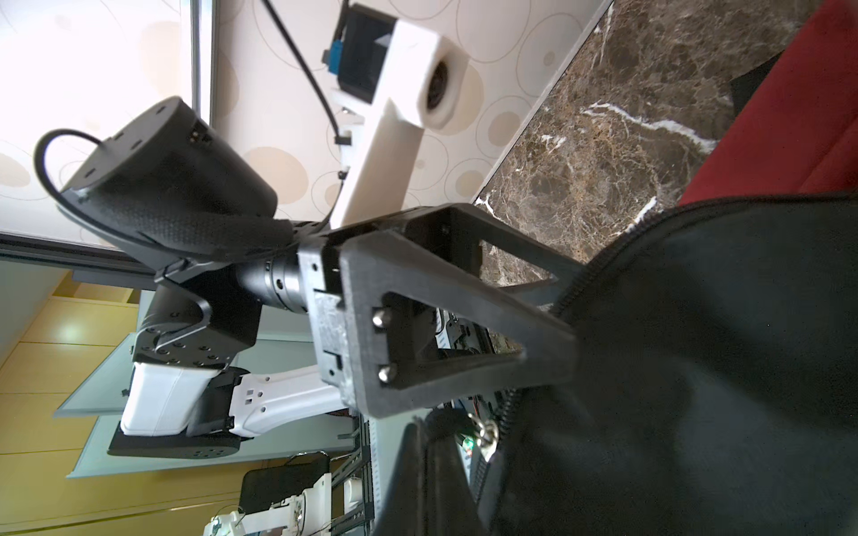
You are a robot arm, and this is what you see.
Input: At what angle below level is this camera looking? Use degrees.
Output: approx. 29°
